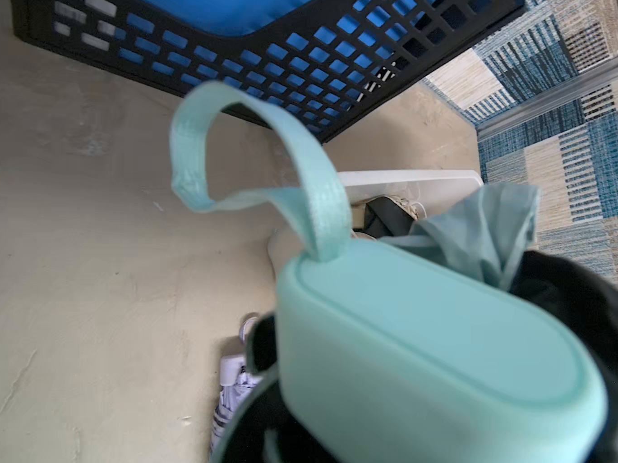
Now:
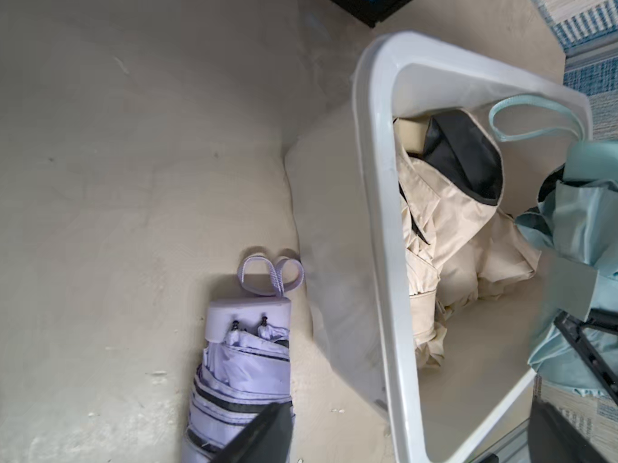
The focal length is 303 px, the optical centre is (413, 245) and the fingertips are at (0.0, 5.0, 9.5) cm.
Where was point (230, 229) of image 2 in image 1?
[232, 303]
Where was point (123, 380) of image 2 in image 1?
[163, 424]
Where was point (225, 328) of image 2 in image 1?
[235, 373]
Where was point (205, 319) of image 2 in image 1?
[219, 370]
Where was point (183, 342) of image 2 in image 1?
[203, 392]
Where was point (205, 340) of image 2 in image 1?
[220, 386]
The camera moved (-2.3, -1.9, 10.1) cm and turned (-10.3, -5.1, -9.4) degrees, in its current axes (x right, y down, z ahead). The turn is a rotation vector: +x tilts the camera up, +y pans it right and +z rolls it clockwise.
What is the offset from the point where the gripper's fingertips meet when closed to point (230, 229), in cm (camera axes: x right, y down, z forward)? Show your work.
Match in image 1: (232, 303)
Lens distortion: small
Corrected for the turn = (232, 303) rotated by (10.3, 5.1, 9.4) degrees = (266, 220)
Shift in x = 266 - 230 = 36 px
Pixels from centre = 266 - 413 = -147 px
Depth = (focal length * move right - pixels from centre * move ahead) / shift = (303 * (-2.3) - (-147) * 10.1) / 36 = (-696.9 - (-1484.7)) / 36 = 787.8 / 36 = 21.9 cm
Right of the camera = (x - centre x) * depth / focal length = (230 - 413) * 21.9 / 303 = -13.2 cm
Down from the camera = (y - centre y) * depth / focal length = (229 - 245) * 21.9 / 303 = -1.2 cm
Offset = (right, down, depth) - fingertips = (-13.2, -1.2, 21.9) - (0.0, 5.0, 9.5) = (-13.2, -6.2, 12.4) cm
Between the fingers? no
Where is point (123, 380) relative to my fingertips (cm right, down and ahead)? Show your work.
Match in image 1: (163, 424)
Lens distortion: small
Corrected for the turn = (163, 424) rotated by (10.3, 5.1, 9.4) degrees = (202, 314)
Shift in x = 202 - 123 = 79 px
Pixels from centre = 202 - 413 = -211 px
Depth = (focal length * move right - pixels from centre * move ahead) / shift = (303 * (-2.3) - (-211) * 10.1) / 79 = (-696.9 - (-2131.1)) / 79 = 1434.2 / 79 = 18.2 cm
Right of the camera: about -17.5 cm
Down from the camera: about 7.6 cm
Offset = (right, down, depth) - fingertips = (-17.5, 7.6, 18.2) - (0.0, 5.0, 9.5) = (-17.5, 2.6, 8.7) cm
Between the fingers? no
